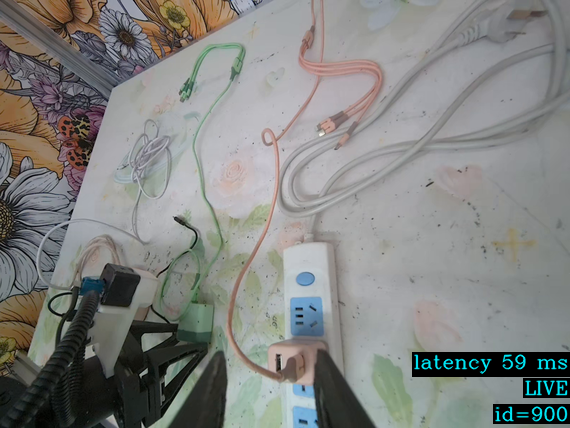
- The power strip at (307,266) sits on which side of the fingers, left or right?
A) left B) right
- B
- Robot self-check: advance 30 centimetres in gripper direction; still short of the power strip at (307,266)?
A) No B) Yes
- A
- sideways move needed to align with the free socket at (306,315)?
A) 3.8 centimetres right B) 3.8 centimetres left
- A
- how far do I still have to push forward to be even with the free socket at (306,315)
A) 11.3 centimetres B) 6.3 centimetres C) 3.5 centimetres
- A
